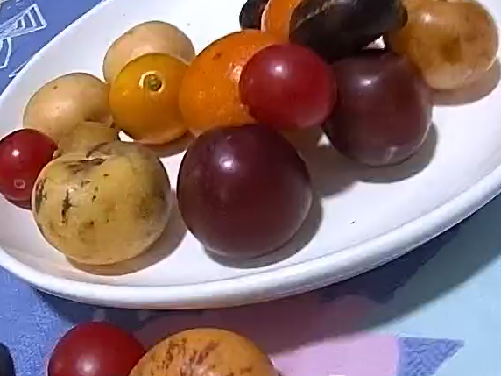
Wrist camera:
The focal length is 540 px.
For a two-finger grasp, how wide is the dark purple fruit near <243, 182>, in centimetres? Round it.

Roughly 4 centimetres

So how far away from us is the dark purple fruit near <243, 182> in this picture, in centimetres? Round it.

Roughly 15 centimetres

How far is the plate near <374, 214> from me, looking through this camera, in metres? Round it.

Roughly 0.16 metres

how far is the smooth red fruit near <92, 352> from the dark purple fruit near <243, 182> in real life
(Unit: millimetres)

Roughly 63 millimetres

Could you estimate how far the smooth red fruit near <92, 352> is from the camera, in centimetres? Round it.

Roughly 15 centimetres

